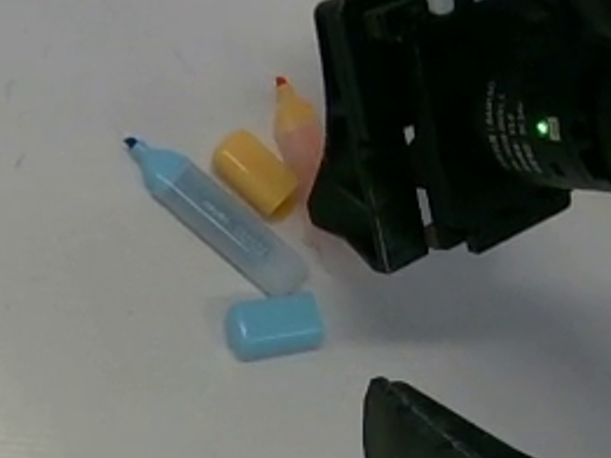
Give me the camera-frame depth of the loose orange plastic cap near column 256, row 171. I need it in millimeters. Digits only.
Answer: 429
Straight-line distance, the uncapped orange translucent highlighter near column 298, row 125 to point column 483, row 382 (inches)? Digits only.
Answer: 5.9
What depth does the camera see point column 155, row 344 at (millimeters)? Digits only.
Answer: 401
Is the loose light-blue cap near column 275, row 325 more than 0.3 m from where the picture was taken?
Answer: Yes.
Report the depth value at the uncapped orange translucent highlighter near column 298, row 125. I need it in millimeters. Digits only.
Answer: 451
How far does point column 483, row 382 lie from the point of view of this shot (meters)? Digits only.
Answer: 0.446
